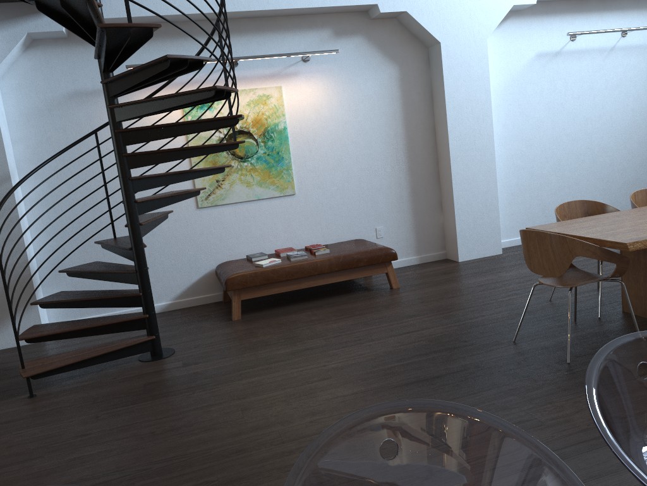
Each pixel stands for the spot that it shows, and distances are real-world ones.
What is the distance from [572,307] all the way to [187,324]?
3506mm

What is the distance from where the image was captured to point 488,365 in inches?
145

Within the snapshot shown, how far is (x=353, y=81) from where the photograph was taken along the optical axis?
641 centimetres

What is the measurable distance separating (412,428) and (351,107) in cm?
570

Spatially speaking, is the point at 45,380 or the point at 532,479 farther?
the point at 45,380

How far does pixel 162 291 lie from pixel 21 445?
2.82 meters

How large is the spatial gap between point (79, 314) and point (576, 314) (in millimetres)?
4766

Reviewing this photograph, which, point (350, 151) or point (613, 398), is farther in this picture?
point (350, 151)

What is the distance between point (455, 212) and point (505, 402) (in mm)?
3753

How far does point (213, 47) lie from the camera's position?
19.5 ft

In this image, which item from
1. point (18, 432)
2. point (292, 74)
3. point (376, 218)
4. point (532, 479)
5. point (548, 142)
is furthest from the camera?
point (548, 142)

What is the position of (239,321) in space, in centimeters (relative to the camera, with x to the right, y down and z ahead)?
(-81, 75, 537)

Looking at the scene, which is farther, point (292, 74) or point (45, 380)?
point (292, 74)

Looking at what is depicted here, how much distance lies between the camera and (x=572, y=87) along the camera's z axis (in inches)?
285

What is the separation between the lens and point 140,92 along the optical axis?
5781 millimetres

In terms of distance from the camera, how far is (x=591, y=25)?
7211 mm

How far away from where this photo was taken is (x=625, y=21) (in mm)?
7354

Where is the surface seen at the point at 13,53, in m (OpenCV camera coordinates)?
(-2.90, -1.77, 5.23)

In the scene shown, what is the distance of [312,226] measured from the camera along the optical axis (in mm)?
6476

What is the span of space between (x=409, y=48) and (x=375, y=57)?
0.44m

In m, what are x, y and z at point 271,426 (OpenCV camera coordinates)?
(-0.30, 1.05, 3.21)

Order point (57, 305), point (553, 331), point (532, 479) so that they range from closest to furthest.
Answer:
point (532, 479) < point (553, 331) < point (57, 305)

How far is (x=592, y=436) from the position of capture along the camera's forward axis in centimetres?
270
